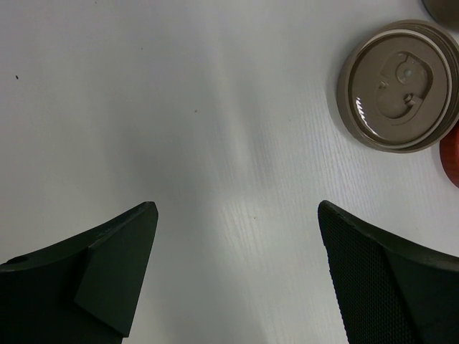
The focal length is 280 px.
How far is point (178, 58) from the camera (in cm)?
24.2
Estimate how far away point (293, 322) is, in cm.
28.7
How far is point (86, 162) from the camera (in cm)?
24.7
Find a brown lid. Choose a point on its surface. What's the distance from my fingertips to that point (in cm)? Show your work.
Where the fingertips would meet: at (234, 208), depth ~ 14.9 cm
Brown lid: at (399, 80), depth ~ 25.6 cm
Ahead = object depth - fingertip depth = 25.6 - 14.9 = 10.7 cm
Right of the fingertips ~ 15.2 cm
Down from the fingertips ~ -10.4 cm
Distance = sqrt(ahead**2 + right**2 + down**2) = sqrt(10.7**2 + 15.2**2 + (-10.4)**2) = 21.3 cm
